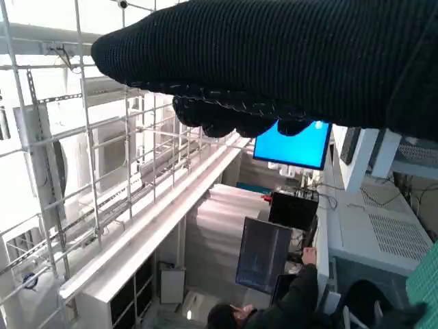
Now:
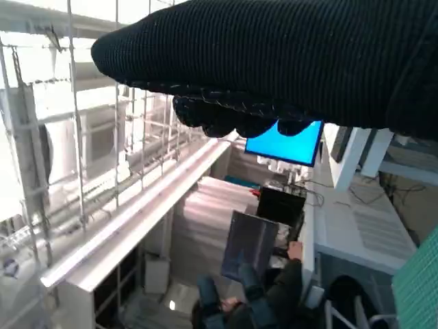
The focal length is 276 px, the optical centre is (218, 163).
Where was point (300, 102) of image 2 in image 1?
on the gripper
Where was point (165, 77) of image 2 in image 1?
on the gripper
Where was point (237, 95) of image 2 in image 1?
on the gripper
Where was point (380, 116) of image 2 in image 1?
on the gripper
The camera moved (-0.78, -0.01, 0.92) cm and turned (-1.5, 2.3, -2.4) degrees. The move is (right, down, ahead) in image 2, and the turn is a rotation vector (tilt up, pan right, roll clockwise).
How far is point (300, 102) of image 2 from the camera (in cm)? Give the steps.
In image 1: it moves with the camera, so can't triangulate
Depth ≈ 6.4 cm
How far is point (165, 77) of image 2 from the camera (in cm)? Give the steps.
In image 1: it moves with the camera, so can't triangulate
Depth ≈ 7.4 cm
